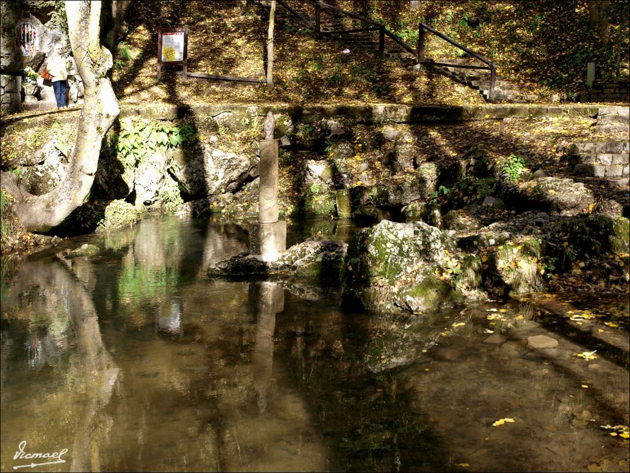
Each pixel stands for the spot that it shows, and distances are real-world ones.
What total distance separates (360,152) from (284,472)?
1276cm

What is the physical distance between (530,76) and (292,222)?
9.86 metres

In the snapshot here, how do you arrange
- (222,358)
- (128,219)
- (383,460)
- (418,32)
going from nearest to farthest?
(383,460), (222,358), (128,219), (418,32)

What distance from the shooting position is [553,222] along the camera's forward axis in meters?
10.1

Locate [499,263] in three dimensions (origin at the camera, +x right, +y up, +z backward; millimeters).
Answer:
(2698, -391, -9016)

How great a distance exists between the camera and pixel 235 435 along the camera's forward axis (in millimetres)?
5246

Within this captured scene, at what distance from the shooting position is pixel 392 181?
49.3 ft

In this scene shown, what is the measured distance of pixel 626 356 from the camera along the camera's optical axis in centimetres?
654

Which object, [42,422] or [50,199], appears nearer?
[42,422]

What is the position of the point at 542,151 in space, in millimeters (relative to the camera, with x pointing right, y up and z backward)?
(5099, 1906, -13820)

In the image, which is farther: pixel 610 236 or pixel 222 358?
pixel 610 236

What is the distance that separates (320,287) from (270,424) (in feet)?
14.2

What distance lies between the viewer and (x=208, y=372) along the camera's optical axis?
6523 mm

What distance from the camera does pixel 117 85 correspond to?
60.7 ft

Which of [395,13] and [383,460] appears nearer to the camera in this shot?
[383,460]

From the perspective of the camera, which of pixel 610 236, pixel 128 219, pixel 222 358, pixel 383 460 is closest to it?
pixel 383 460

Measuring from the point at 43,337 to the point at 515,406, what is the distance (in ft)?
18.4

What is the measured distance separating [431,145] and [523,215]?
5505 millimetres

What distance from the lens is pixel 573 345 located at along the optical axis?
6.89 metres

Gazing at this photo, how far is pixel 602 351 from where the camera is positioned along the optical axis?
6688 mm

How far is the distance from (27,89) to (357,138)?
30.3 feet

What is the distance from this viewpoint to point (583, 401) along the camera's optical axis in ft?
18.4

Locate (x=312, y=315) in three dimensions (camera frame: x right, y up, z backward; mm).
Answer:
(-38, -1064, -8383)
